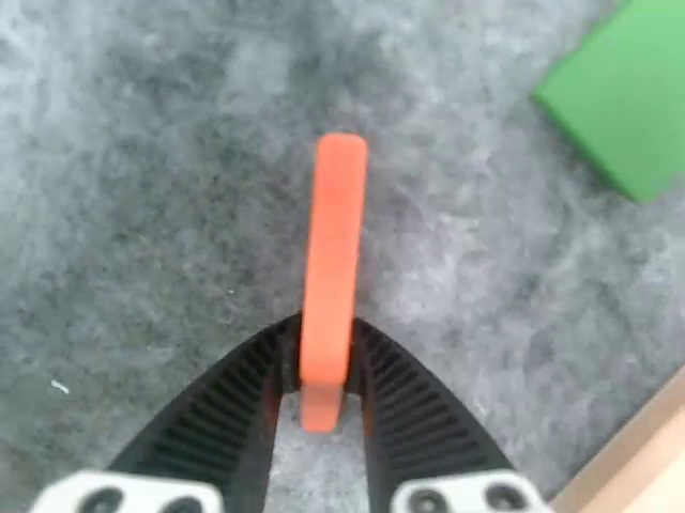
1. So how far is pixel (x=414, y=400) from pixel (x=226, y=450), in millimetres? No need to be exact.
~37 mm
2. the depth at pixel (x=563, y=124), in millimetres? No need to be exact.
It's roughly 103 mm from the lens.
3. Need depth of pixel (x=299, y=27) from the camera. In millimetres, please. No need to be exact.
About 104 mm from the camera.
4. what is distance of pixel (x=295, y=407) to the camera
In millimetres, please. No need to be exact.
Somewhere near 125 mm.
5. Find how much deeper pixel (x=10, y=57) is than pixel (x=226, y=450) in this image. In millimetres, please. No need to be exact.
The gap is 20 mm.
